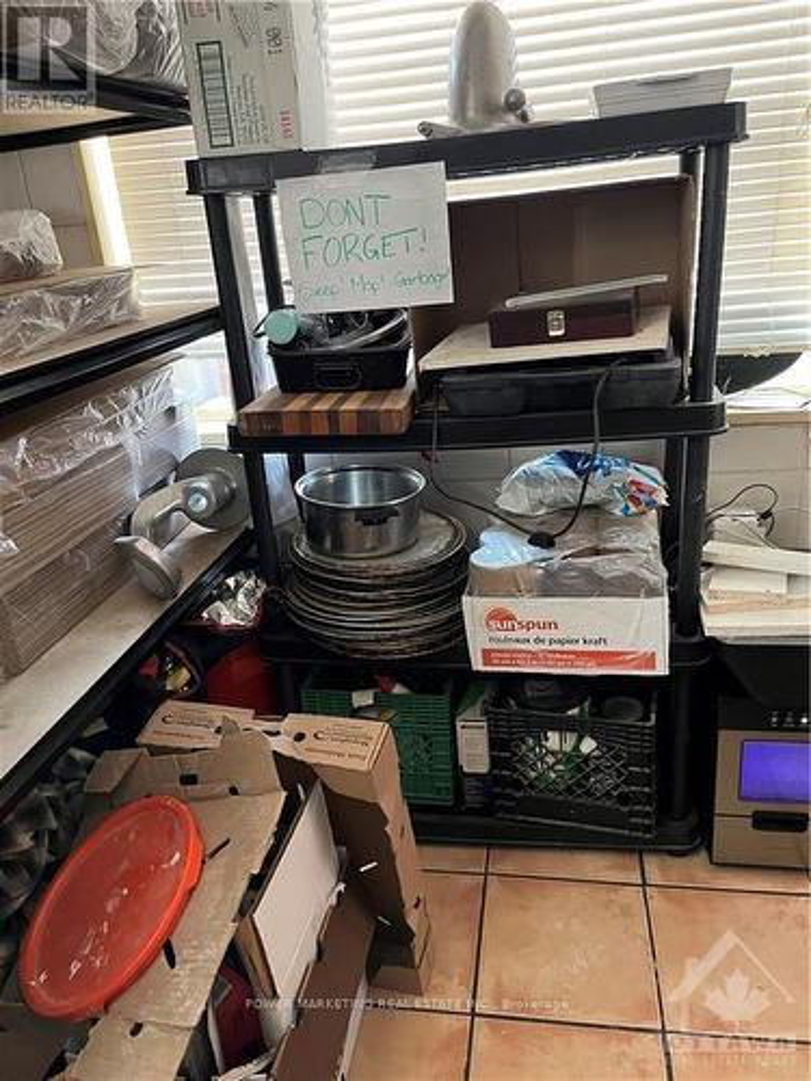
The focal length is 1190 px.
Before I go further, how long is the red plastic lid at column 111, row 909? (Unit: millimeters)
approx. 343 mm
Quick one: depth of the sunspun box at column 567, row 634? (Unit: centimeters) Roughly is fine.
approx. 193 cm
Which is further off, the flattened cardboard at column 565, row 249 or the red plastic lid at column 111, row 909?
the flattened cardboard
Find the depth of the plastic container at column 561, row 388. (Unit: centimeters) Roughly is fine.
approx. 180 cm
